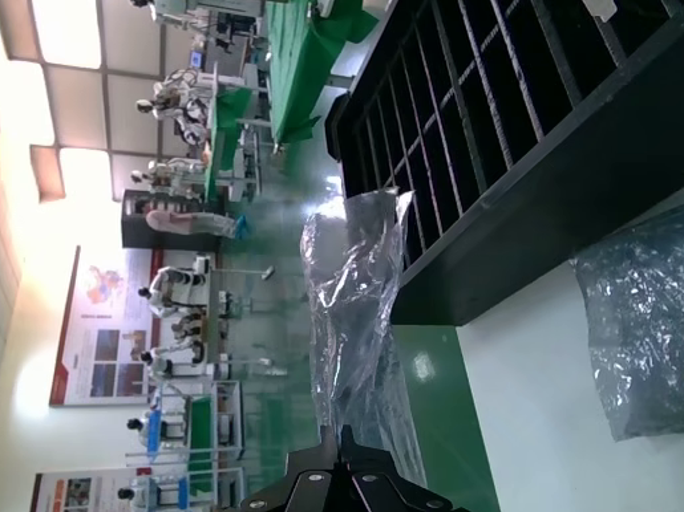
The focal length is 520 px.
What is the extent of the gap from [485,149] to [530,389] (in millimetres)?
273

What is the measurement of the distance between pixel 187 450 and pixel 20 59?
5687 mm

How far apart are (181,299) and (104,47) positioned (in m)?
4.261

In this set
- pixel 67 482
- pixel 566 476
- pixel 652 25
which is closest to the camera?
pixel 652 25

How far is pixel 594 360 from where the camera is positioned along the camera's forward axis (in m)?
0.453

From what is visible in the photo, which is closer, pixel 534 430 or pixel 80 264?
pixel 534 430

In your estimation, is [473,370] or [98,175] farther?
[98,175]

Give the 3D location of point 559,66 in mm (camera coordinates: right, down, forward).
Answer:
(161, -140, 390)

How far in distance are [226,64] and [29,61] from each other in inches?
112.45

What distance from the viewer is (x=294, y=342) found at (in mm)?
4516

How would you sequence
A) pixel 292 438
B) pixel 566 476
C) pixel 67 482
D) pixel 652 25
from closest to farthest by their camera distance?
pixel 652 25 < pixel 566 476 < pixel 292 438 < pixel 67 482

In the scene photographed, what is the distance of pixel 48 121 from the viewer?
299.75 inches

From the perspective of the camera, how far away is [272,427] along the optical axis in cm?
505.4

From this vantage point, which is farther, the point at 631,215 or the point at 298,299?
the point at 298,299

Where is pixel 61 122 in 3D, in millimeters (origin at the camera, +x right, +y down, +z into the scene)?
(-4273, -2036, 7682)

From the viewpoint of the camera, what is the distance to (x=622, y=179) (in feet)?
1.344

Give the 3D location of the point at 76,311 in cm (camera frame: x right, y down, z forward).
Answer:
(-408.0, 84.7, 778.5)

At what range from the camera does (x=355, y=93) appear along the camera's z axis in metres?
0.716

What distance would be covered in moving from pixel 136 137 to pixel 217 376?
4.035m

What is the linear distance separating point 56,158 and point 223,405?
4.832 meters

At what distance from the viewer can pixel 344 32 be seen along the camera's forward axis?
1669 millimetres

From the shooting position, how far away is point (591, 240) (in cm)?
50.5

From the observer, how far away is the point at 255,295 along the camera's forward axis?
6.251 meters
